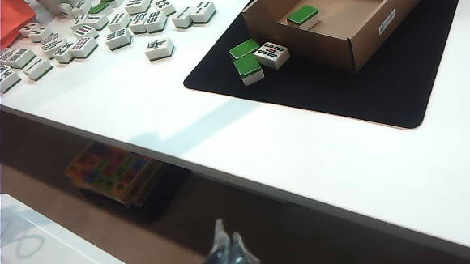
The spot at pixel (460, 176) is 0 in above the table.
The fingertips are 10 in off the table.
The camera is 14 in above the table.
